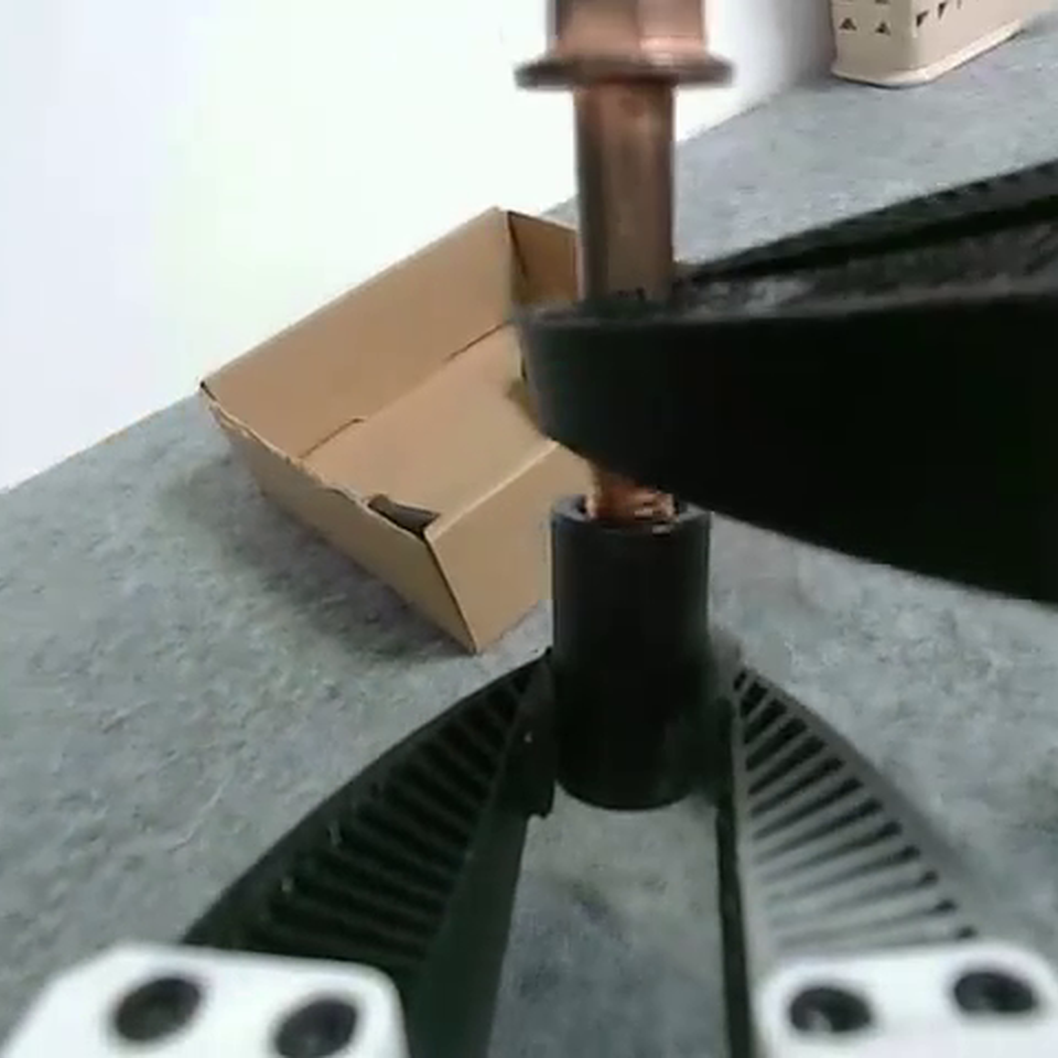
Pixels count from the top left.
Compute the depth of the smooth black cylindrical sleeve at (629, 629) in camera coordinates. about 0.111 m
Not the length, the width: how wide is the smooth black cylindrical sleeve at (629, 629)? about 0.019 m
